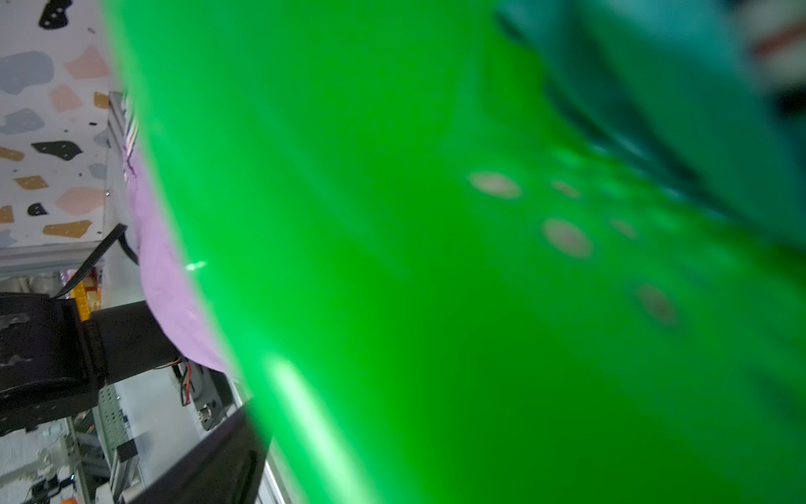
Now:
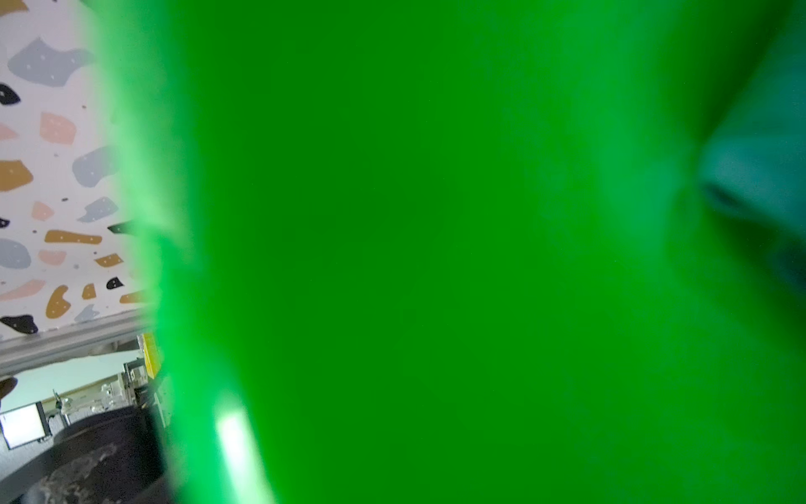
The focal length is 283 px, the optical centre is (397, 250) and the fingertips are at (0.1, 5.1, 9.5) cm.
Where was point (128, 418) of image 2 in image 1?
[42, 298]
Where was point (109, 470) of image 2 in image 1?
[19, 333]
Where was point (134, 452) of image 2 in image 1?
[46, 323]
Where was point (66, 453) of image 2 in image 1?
out of view
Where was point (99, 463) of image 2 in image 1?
[10, 325]
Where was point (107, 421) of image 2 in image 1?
[22, 299]
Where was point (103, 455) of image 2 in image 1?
[14, 320]
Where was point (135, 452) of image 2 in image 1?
[47, 325]
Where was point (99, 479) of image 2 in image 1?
[8, 338]
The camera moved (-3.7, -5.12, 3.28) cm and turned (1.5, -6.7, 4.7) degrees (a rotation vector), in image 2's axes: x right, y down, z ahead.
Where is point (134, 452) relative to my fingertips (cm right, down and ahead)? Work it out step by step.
In image 1: (46, 323)
Lens distortion: small, but non-square pixels can throw off triangulation
Depth by eye: about 20.9 cm
Right of the camera: about -19.5 cm
Down from the camera: about 13.9 cm
Offset = (right, down, depth) - fingertips = (-19.5, 13.9, 20.9) - (0.1, 5.1, 9.5) = (-19.6, 8.8, 11.4) cm
If I closed now, would that point be between the fingertips? no
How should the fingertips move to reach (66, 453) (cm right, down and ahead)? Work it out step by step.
In image 1: out of view, so can't triangulate
Depth by eye: about 17.8 cm
Right of the camera: about -20.9 cm
Down from the camera: about 12.0 cm
Offset = (right, down, depth) - fingertips = (-20.9, 12.0, 17.8) - (0.1, 5.1, 9.5) = (-21.0, 6.9, 8.3) cm
If I closed now, would that point be between the fingertips? no
